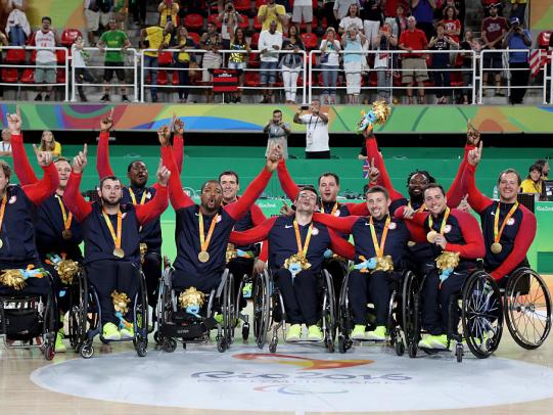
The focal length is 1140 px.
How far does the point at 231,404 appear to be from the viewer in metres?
6.78

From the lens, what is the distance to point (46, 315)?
8335mm

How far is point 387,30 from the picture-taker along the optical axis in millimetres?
17362

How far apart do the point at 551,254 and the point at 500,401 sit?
21.3ft

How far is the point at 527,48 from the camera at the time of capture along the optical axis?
57.3 ft

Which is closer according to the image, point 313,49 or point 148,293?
point 148,293

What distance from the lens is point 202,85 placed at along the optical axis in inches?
697

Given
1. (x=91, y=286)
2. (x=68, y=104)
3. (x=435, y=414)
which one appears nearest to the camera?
(x=435, y=414)

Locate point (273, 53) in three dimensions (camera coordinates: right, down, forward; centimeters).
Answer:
(-5, -232, 1713)

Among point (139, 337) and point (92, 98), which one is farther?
point (92, 98)

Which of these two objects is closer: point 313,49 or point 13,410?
point 13,410

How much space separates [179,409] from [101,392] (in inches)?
29.5

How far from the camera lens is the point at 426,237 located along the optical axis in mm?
8966

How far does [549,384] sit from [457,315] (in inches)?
41.7

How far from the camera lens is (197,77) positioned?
17848 millimetres

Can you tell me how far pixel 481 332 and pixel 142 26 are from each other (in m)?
11.7

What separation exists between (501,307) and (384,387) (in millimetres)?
1659

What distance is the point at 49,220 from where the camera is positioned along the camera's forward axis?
9052 millimetres

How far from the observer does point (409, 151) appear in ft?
57.8

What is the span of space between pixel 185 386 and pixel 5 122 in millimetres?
10543

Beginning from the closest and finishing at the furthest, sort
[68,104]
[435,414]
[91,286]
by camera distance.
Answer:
[435,414]
[91,286]
[68,104]

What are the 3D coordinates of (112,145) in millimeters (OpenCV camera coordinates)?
(-2569, -972, 17834)

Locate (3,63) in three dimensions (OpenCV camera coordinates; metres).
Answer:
(-4.25, -2.24, 17.66)
